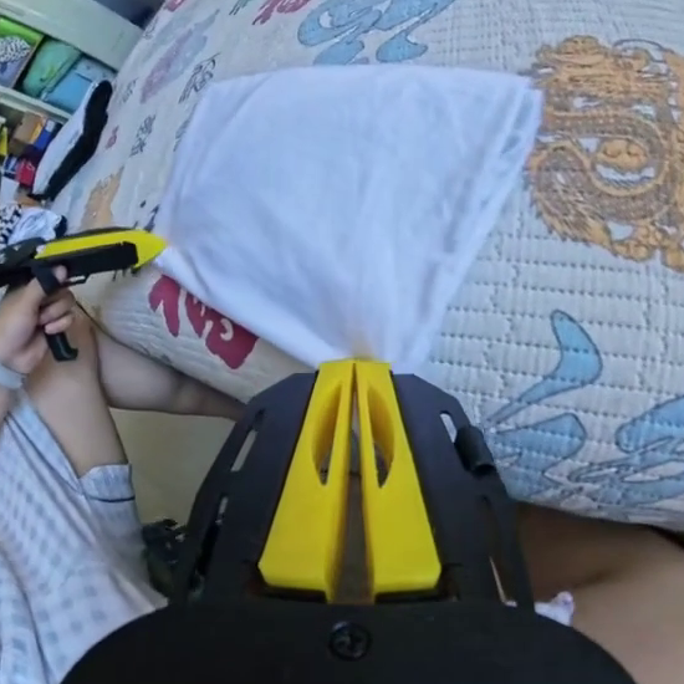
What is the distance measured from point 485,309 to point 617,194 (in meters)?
0.107

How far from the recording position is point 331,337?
23.3cm

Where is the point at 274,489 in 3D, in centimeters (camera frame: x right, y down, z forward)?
(-1.5, 3.3, 7.3)

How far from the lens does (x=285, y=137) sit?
27.2cm

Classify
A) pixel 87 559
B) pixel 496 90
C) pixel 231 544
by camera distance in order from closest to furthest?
pixel 231 544, pixel 496 90, pixel 87 559

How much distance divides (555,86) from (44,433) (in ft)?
2.030

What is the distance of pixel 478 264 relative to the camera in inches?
7.50

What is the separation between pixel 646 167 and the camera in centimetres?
14.5

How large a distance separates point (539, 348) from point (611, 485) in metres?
0.091

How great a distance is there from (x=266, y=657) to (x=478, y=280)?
0.635 feet

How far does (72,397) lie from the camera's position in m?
0.413

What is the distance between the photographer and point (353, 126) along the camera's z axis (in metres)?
0.239

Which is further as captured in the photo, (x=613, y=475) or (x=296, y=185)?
(x=296, y=185)

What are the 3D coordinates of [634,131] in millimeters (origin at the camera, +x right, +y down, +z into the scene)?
(177, -136, 148)

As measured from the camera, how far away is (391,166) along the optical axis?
221 mm

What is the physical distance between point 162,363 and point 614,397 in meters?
0.638

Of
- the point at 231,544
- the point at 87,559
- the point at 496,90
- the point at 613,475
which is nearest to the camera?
the point at 231,544

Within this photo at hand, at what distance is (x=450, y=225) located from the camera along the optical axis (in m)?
0.200

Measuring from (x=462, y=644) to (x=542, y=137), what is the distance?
248 mm

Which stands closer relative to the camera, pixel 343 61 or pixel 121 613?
pixel 121 613

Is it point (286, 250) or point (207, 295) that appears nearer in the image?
point (286, 250)

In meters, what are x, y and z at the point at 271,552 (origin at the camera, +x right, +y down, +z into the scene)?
(-0.014, 0.041, 0.060)

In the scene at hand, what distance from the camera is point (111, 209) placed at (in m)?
0.503
